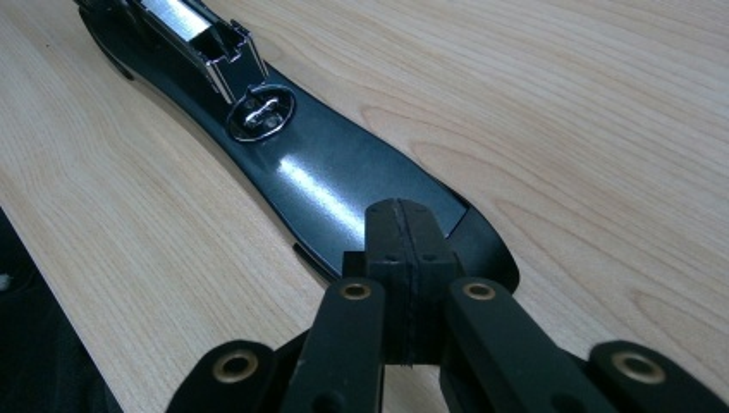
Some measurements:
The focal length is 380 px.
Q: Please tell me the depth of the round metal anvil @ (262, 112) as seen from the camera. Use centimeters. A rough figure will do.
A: About 14 cm.
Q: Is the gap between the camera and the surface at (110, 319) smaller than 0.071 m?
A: Nope.
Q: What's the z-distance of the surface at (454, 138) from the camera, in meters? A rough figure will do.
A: 0.15 m from the camera.
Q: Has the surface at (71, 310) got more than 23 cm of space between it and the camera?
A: Nope.
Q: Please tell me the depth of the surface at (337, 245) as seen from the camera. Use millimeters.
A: Estimated at 112 mm.
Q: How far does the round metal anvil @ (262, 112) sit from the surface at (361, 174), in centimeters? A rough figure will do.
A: roughly 5 cm
